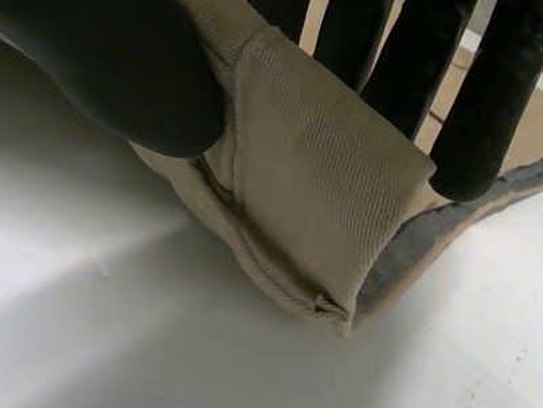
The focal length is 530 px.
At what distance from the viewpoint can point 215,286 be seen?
0.160 meters

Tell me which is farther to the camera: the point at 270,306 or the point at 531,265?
the point at 531,265

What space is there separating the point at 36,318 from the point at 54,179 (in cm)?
5.4

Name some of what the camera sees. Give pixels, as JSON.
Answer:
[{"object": "shorts", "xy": [317, 191]}]

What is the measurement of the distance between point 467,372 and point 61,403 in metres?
0.121

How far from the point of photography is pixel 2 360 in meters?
0.124

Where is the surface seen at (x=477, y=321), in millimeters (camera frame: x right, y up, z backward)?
(76, -43, -192)

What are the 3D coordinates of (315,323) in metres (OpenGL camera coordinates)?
(0.014, -0.037, -0.164)

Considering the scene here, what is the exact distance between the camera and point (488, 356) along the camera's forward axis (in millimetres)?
179

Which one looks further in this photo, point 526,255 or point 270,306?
point 526,255

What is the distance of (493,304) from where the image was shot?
20.3cm

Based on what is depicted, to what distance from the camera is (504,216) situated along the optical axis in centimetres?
26.5

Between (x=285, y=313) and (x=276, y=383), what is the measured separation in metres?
0.025

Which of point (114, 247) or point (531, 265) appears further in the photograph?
point (531, 265)

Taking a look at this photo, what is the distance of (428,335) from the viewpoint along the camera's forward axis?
6.97 inches

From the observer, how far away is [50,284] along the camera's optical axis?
143mm

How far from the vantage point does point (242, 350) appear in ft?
0.482

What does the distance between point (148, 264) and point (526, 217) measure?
20.6 cm
